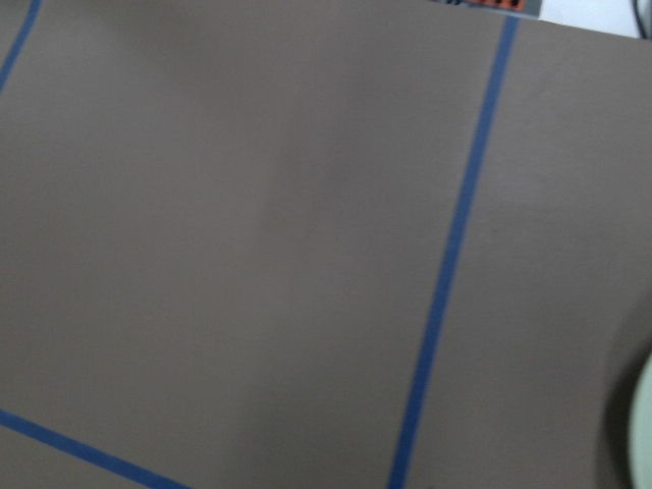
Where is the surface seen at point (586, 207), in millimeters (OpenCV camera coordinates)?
(176, -24, 318)

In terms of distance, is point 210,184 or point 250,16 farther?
point 250,16

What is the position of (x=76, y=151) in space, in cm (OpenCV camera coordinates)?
(-19.9, -7.3, 37.5)

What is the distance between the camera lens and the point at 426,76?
0.354m

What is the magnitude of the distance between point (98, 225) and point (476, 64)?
0.310 meters

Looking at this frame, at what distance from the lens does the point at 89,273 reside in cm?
35.1

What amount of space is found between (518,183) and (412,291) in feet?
0.348

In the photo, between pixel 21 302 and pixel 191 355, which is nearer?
pixel 191 355

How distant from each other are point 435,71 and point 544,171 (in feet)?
0.357

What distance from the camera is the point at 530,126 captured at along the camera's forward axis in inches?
13.22

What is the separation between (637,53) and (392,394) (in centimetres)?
30.0

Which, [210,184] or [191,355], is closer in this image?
[191,355]

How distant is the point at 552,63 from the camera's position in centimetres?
34.4

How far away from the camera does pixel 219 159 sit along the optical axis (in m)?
0.359

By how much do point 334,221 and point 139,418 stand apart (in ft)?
0.630

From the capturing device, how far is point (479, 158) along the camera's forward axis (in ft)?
1.100

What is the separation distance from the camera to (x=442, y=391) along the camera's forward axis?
30.2 centimetres

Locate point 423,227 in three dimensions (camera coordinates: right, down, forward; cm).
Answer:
(6.8, -1.1, 32.8)

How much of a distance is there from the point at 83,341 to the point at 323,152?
0.223m

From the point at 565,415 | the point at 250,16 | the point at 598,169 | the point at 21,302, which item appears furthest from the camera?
the point at 250,16

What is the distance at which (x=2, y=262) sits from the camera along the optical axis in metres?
0.361

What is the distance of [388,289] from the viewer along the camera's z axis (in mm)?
322

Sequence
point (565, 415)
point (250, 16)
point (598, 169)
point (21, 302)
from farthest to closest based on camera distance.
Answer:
point (250, 16) > point (21, 302) > point (598, 169) > point (565, 415)
